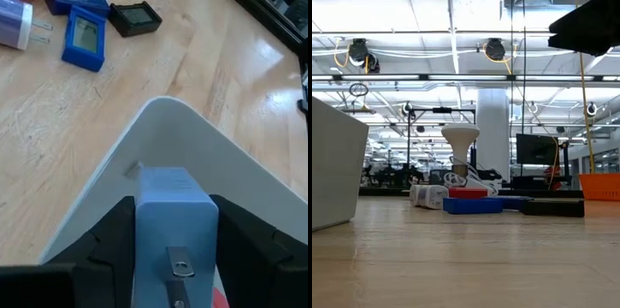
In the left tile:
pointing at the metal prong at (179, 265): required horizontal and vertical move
0.1 centimetres to the right / 0.6 centimetres down
